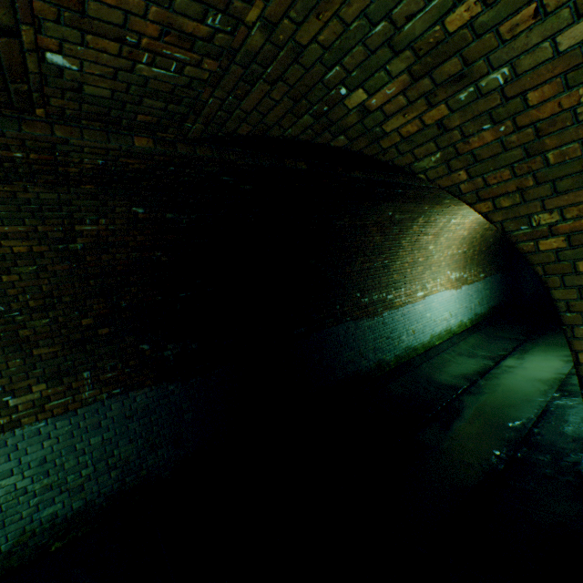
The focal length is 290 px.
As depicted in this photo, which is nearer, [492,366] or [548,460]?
[548,460]

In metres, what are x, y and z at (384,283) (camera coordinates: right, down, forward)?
(2.61, -0.22, 8.14)

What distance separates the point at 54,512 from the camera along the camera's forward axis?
12.3 ft

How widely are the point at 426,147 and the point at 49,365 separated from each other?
4.83 meters

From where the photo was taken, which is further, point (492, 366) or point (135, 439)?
point (492, 366)

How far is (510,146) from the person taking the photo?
1713 millimetres

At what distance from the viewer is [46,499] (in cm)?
372

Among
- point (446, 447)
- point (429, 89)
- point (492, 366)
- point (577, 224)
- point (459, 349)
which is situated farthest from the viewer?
point (459, 349)

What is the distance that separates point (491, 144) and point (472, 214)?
8590 millimetres

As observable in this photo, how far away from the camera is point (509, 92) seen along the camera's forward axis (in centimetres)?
152

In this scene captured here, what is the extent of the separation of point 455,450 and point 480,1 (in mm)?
6264

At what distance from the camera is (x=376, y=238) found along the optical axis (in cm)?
704

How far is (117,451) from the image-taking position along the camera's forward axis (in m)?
4.20

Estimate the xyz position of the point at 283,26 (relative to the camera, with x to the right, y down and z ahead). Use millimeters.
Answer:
(-39, -1326, 1461)

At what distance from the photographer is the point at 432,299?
32.0 ft

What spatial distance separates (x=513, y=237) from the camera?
204 cm

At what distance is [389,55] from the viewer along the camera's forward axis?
153 centimetres

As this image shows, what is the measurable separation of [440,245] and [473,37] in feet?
29.7

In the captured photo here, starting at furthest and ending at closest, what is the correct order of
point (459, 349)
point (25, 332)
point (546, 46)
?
point (459, 349) > point (25, 332) > point (546, 46)

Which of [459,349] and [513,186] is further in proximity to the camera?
[459,349]

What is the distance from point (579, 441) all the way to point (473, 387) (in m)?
2.99

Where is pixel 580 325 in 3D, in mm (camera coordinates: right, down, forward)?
(1962, 232, 1978)

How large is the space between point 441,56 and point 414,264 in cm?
801
